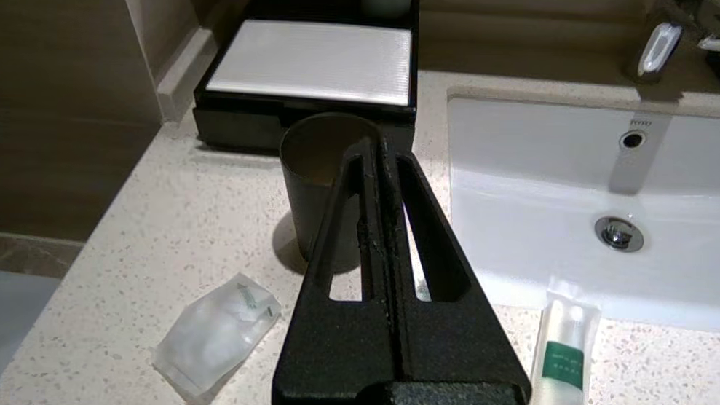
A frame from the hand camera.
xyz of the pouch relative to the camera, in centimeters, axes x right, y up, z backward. (-8.2, -11.0, -32.3)
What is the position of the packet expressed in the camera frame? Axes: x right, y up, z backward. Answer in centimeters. (15.0, -12.2, -31.5)
